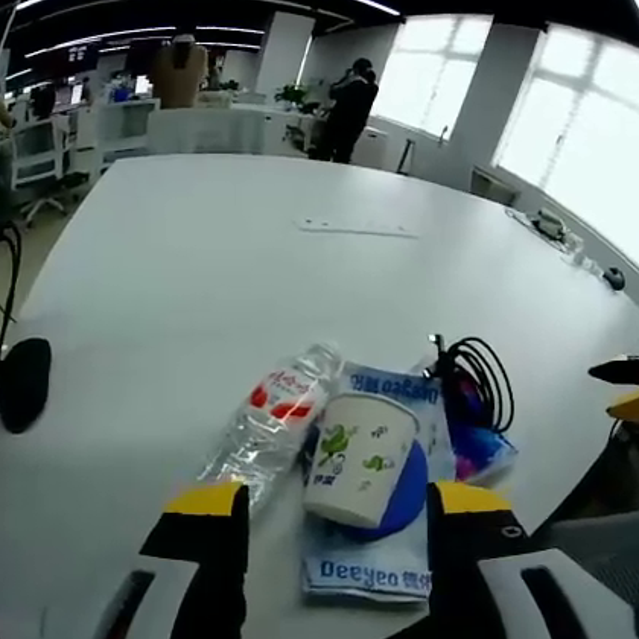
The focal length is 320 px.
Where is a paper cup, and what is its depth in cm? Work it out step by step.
Pixel: (367, 432)
Endpoints: (318, 444), (398, 474)
Apparent span = √((398 - 318)² + (474 - 444)²) = 85 px
Actual span ≈ 5.5 cm
Depth = focal length × actual span / apparent span = 320 × 5.5 / 85 = 20.7 cm
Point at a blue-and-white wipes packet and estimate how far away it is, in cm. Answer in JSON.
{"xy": [387, 569], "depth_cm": 18.5}
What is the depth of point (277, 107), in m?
2.81
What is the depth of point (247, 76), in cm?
372.0
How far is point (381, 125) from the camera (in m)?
3.41
